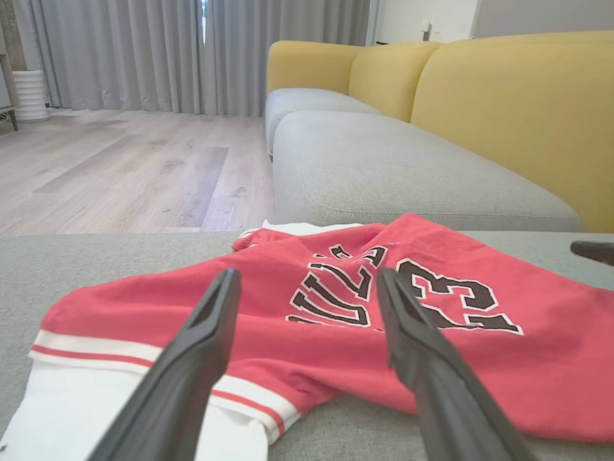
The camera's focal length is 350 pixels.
Find the floor. Give the pixel, then the depth in centimeters. Answer: (65,173), 162.2cm
Am I right that the sofa seen at (561,122) is closer to the camera than the spot at pixel (374,412), or not? Answer yes or no. Answer: no
does the spot at pixel (196,6) sit further than 600cm away from the lens
Answer yes or no. Answer: no
I'd like the distance from the camera to the spot at pixel (77,40). I need it in centimeters. Answer: The camera is 301.7cm from the spot at pixel (77,40).
